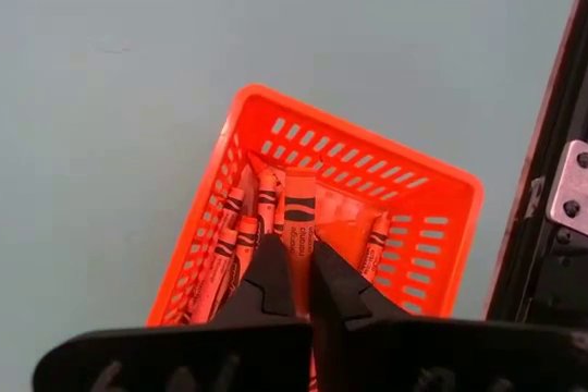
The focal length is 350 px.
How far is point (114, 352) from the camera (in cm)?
3.4
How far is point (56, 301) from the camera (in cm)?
17.7
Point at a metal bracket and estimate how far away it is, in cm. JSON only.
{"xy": [577, 196], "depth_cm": 20.0}
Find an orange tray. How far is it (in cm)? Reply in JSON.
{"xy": [425, 235], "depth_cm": 17.2}
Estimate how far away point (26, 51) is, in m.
0.186
